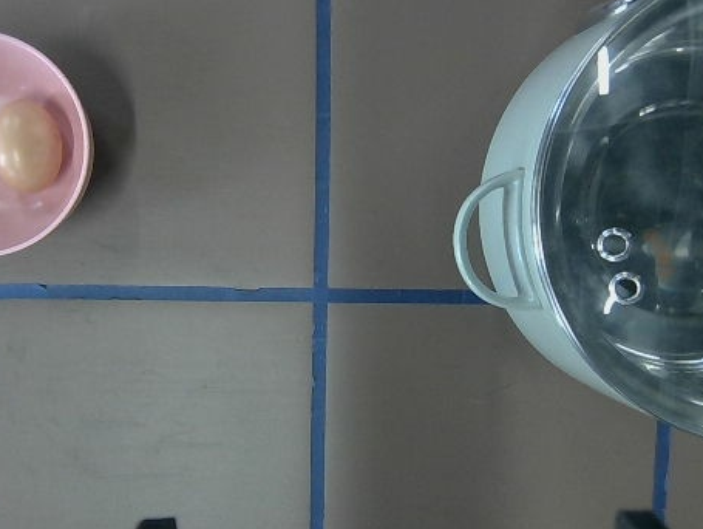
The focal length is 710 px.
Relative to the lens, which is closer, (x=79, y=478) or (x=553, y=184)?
(x=553, y=184)

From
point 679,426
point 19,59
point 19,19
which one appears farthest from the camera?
point 19,19

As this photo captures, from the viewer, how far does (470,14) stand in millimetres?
478

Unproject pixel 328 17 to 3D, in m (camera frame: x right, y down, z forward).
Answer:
(-0.015, -0.164, 0.477)

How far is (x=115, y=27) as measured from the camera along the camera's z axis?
475mm

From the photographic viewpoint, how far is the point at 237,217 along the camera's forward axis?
483mm

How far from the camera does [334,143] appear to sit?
481 millimetres

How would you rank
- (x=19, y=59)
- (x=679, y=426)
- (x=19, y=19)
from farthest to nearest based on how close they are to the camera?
(x=19, y=19), (x=19, y=59), (x=679, y=426)

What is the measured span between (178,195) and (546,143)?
0.248m

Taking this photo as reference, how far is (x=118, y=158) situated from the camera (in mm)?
480

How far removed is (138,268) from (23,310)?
84mm

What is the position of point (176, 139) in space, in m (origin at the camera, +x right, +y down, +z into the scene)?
(-0.118, -0.084, 0.480)

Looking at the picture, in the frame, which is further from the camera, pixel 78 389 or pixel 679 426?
pixel 78 389

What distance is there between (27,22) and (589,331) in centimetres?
40.5

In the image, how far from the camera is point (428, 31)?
0.478 meters

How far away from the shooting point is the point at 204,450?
1.614 ft

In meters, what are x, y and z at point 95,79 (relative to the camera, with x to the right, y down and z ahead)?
(-0.172, -0.124, 0.477)

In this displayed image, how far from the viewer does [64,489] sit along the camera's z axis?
1.613 feet

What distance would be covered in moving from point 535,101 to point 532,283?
0.101 meters

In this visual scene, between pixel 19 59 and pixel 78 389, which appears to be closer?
pixel 19 59

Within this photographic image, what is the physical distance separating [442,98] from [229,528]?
1.082 feet

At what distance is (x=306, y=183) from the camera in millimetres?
483

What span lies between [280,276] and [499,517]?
227 millimetres
